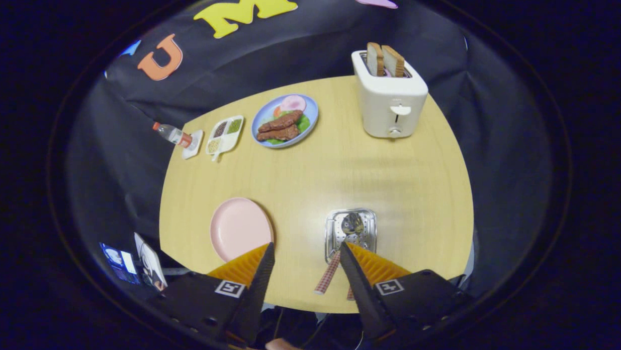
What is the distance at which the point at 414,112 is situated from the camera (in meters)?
0.25

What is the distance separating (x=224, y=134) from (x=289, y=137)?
291 mm

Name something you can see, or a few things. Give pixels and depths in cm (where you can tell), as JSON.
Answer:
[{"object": "shiny wire cutlery holder", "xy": [350, 234]}, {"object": "round pink plate", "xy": [239, 227], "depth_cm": 37.5}, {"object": "pale wooden table", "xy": [316, 173], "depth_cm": 38.1}]

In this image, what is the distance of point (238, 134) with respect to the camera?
48.5 cm

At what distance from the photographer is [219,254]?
333 mm

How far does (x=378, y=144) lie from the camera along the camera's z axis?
361mm

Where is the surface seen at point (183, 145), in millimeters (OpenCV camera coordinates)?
(-518, -141, 496)

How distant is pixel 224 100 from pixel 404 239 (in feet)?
3.23

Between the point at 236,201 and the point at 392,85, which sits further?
the point at 236,201

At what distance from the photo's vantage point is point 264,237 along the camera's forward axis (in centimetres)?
34.7

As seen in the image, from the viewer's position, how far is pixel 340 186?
13.96 inches

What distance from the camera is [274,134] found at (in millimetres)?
416

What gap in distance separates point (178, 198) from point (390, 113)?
788 millimetres

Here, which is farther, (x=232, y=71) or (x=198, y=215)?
(x=232, y=71)

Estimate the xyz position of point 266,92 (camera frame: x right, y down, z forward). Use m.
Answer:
(-0.180, -0.385, 0.561)

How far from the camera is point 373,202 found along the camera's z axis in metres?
0.32

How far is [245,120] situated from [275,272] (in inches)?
21.99

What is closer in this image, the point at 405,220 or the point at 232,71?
the point at 405,220
